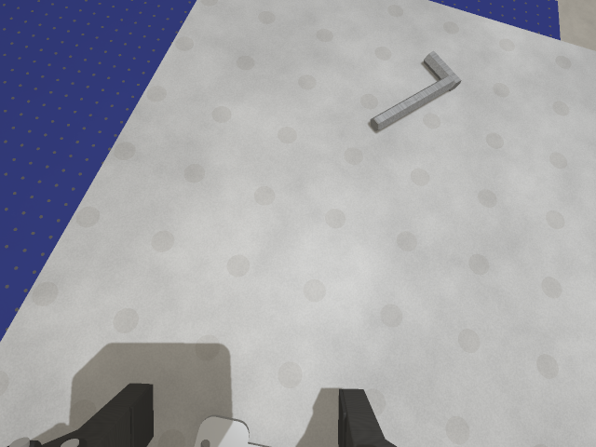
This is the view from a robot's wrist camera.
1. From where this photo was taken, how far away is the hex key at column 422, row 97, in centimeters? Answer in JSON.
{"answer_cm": 19.6}
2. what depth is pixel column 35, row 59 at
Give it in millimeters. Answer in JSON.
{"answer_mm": 193}
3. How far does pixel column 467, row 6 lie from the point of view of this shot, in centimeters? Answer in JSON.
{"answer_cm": 23.5}
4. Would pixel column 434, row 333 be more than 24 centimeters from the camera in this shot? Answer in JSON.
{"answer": false}
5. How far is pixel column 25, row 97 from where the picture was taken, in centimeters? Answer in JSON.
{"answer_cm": 18.5}
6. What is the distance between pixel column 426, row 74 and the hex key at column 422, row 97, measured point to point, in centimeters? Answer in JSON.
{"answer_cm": 2.7}
